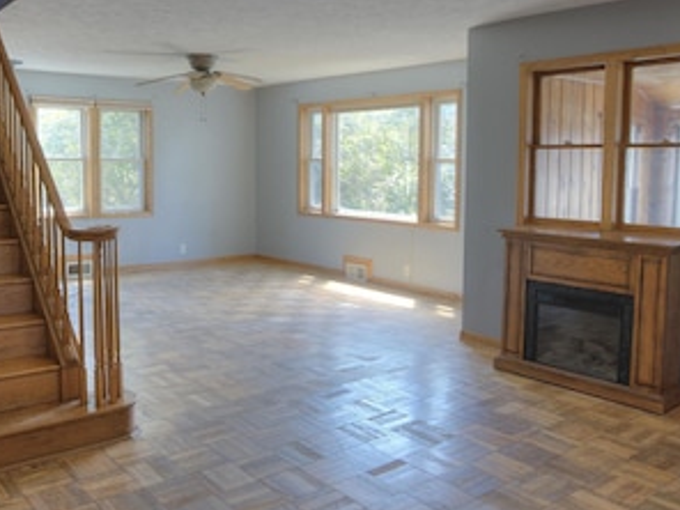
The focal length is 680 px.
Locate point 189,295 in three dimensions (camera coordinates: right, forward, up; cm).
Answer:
(-154, 673, -40)

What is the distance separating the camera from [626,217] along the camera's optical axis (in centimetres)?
454

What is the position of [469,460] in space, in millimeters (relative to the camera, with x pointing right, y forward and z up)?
(578, 3297, -942)

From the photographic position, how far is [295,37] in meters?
5.27

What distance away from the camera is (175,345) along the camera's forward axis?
495cm

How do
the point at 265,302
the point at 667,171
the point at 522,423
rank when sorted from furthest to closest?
the point at 265,302, the point at 667,171, the point at 522,423

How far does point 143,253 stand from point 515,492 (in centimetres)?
594

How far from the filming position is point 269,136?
8.67 metres

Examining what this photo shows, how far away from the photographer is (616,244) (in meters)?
4.12

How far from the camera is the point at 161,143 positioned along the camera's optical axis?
7980 millimetres

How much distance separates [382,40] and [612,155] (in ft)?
6.66

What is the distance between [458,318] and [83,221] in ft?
14.2

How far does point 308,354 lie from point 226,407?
45.5 inches

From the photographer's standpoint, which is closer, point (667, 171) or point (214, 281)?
point (667, 171)

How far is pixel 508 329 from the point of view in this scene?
4.69 meters

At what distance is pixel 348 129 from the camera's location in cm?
790

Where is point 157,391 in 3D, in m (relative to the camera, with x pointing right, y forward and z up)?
(-1.11, 4.01, -0.81)

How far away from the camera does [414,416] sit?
3804mm

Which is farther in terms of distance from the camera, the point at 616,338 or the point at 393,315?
the point at 393,315

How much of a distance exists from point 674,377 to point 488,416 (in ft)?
3.84

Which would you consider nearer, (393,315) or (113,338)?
(113,338)

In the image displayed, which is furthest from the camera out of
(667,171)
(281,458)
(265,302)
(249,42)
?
(265,302)

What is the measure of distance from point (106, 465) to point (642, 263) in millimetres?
3084
